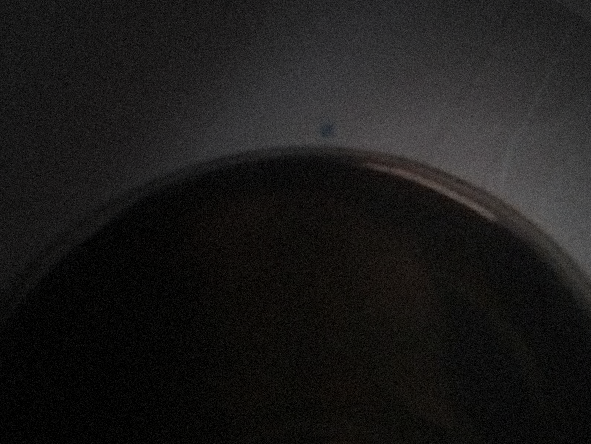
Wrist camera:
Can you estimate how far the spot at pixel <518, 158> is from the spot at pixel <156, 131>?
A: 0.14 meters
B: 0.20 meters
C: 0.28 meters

C

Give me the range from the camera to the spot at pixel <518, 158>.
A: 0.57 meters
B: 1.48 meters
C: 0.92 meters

A

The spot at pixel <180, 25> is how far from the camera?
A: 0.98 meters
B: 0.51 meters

B

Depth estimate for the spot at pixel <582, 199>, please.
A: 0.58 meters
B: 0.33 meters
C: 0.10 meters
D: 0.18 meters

A

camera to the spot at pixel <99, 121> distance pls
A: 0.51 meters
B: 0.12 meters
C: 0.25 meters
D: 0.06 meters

A

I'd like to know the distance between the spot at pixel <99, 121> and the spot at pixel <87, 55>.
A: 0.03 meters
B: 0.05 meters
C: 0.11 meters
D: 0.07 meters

B

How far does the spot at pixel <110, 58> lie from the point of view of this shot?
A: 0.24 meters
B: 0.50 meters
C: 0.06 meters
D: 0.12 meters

B

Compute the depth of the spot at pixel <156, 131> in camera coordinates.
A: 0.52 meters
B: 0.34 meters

A

